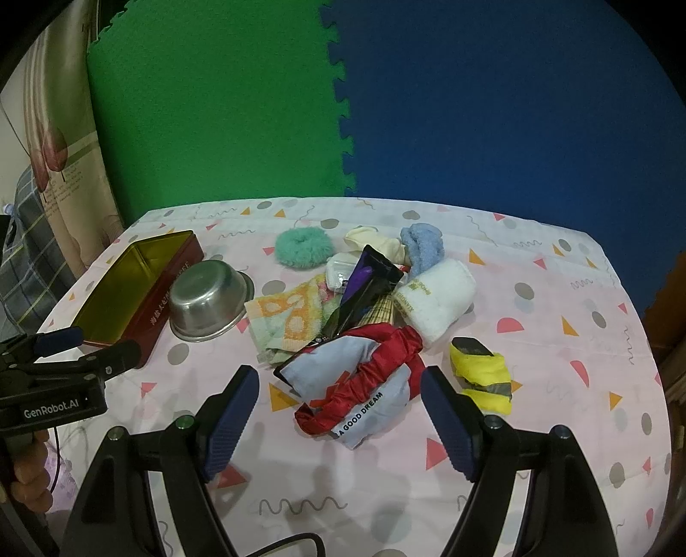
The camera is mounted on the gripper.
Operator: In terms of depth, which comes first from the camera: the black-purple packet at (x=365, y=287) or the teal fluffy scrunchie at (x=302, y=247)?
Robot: The black-purple packet
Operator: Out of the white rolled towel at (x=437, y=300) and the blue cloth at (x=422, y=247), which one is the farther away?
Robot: The blue cloth
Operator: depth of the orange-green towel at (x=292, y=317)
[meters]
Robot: 0.253 m
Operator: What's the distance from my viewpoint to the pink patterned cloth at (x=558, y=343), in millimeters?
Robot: 226 mm
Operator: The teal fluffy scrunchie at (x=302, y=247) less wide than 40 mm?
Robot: No
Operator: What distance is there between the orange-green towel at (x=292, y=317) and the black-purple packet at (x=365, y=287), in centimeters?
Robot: 7.6 cm
